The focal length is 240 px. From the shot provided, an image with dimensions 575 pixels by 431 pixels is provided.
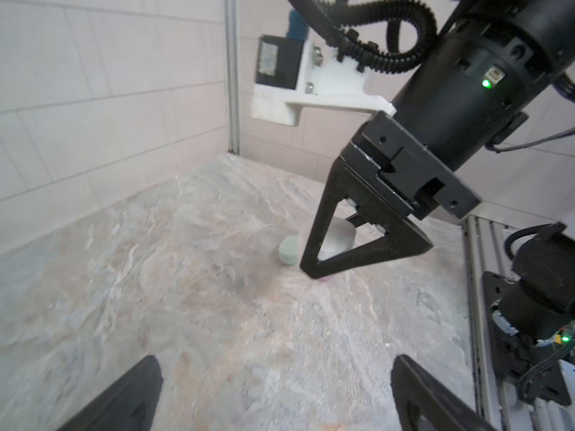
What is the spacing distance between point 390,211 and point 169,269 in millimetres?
376

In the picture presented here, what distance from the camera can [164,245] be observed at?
0.44 meters

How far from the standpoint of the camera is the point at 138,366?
7.5 centimetres

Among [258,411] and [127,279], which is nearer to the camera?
[258,411]

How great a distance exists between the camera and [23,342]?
0.27 m

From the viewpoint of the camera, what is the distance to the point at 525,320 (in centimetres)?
33.9

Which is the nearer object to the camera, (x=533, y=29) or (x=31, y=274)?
(x=533, y=29)

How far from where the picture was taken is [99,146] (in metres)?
0.51

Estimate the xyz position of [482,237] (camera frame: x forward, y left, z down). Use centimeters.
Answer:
(55.1, -42.9, 4.6)

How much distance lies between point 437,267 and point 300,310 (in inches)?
11.64

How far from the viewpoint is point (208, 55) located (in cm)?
68.0

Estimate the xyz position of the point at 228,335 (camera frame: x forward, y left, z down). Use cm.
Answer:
(30.8, 7.8, 14.7)

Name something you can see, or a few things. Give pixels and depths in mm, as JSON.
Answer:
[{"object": "white charging case", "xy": [338, 239], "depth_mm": 179}, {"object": "mint case", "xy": [288, 252], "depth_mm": 433}]

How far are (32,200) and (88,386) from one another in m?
0.38

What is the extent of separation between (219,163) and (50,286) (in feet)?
1.66

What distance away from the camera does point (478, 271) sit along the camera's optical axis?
1.519ft

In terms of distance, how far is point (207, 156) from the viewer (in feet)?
2.60
